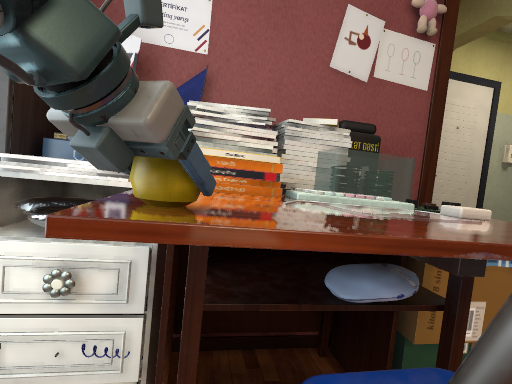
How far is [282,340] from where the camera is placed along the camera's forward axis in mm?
1312

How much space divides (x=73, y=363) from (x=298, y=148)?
2.918 feet

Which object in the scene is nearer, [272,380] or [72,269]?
[72,269]

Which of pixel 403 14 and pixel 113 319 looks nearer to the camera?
pixel 113 319

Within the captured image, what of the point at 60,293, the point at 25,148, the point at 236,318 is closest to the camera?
the point at 60,293

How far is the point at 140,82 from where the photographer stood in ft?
0.750

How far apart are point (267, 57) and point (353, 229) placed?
1112 millimetres

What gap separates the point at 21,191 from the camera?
2.672 ft

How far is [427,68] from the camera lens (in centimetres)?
137.0

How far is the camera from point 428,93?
1384 millimetres

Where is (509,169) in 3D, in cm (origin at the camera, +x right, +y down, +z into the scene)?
(297.6, -26.4, 328.0)

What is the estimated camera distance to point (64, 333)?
27.05 inches

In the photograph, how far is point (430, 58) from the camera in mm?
1369

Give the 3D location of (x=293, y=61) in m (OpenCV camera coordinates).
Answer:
(0.166, -0.576, 1.233)

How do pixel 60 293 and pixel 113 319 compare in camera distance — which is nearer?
pixel 60 293

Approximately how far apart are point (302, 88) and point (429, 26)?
2.239ft

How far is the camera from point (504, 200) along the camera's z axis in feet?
10.826

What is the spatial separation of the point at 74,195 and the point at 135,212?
1007mm

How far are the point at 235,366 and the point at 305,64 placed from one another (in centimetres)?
133.2

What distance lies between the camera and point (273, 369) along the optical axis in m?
1.167

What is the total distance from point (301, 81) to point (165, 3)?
2.075 feet

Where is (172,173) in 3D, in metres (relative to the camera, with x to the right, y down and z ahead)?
(-0.086, -0.019, 0.286)

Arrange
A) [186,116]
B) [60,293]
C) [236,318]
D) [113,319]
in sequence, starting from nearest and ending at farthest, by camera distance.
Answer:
[186,116] → [60,293] → [113,319] → [236,318]
